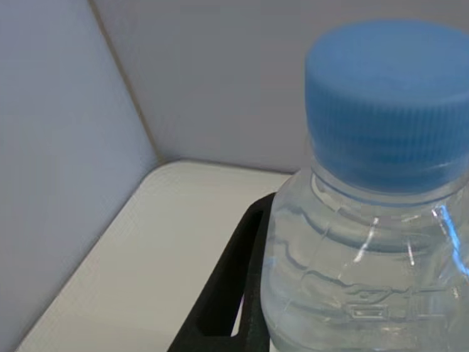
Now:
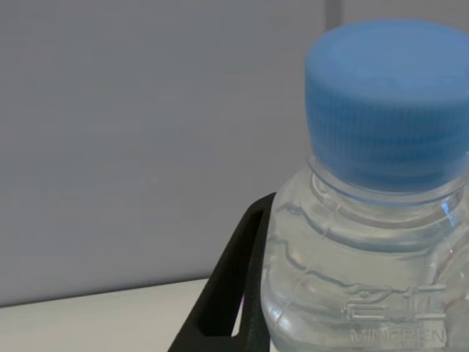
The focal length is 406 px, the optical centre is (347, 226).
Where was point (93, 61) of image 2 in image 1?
out of view
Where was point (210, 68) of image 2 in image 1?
out of view
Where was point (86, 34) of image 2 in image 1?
out of view
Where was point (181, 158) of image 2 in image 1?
out of view
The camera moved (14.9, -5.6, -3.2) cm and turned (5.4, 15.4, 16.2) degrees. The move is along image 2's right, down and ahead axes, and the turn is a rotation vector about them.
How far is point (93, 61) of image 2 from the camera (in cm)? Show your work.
Same point in image 1: out of view, so can't triangulate
Depth by eye ≈ 22.9 cm
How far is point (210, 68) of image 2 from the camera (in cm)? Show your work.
Same point in image 1: out of view, so can't triangulate
Depth by eye ≈ 24.5 cm
